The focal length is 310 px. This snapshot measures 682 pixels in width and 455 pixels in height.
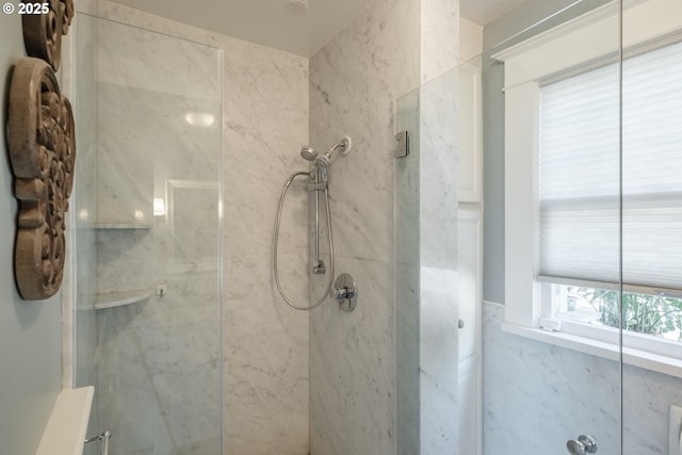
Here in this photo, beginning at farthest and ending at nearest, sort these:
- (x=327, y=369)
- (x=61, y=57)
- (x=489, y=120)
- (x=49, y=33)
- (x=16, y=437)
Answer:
(x=327, y=369), (x=489, y=120), (x=61, y=57), (x=49, y=33), (x=16, y=437)

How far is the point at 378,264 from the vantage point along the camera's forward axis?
4.67 ft

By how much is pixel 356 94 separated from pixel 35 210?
1.36m

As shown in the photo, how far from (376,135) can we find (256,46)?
1.02m

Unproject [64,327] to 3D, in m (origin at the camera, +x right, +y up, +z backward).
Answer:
(-0.69, -0.25, -0.76)

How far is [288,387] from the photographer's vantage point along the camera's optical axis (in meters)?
1.92

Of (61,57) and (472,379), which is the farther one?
(472,379)

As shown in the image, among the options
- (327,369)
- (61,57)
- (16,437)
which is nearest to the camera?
(16,437)

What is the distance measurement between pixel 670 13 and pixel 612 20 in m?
0.41

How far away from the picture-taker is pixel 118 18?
149 centimetres

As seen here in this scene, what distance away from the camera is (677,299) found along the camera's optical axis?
1128 mm

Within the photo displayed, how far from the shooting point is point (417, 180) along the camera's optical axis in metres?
1.27

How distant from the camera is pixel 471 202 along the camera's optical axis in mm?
1212

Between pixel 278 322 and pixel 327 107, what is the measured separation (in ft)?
4.37

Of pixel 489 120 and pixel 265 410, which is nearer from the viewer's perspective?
pixel 489 120

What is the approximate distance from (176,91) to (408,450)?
71.2 inches

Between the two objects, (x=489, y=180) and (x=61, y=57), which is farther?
(x=489, y=180)

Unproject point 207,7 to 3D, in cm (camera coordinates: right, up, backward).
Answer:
(-66, 109, -151)

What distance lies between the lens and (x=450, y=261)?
1.26 meters

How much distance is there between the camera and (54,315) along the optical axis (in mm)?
706

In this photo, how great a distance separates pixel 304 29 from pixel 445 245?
137 cm

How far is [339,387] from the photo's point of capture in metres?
1.68

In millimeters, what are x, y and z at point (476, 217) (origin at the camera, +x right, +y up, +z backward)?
(537, 38, -1206)
